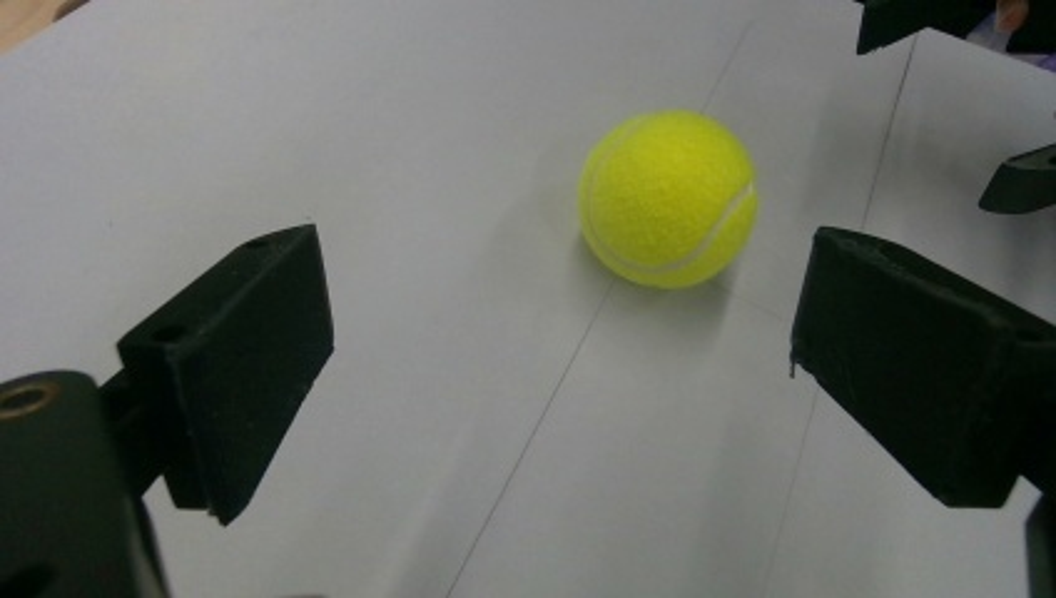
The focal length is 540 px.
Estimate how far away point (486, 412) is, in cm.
19.5
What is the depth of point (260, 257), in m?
0.082
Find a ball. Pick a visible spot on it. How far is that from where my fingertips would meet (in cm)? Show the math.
Where the fingertips would meet: pixel (552, 275), depth ≈ 10.8 cm
Ball: pixel (671, 198), depth ≈ 17.7 cm
Ahead = object depth - fingertip depth = 17.7 - 10.8 = 6.9 cm
Right of the fingertips ≈ 4.2 cm
Down from the fingertips ≈ -2.9 cm
Distance = √(ahead² + right² + down²) = √(6.9² + 4.2² + (-2.9)²) = 8.6 cm
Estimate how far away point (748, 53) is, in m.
0.311
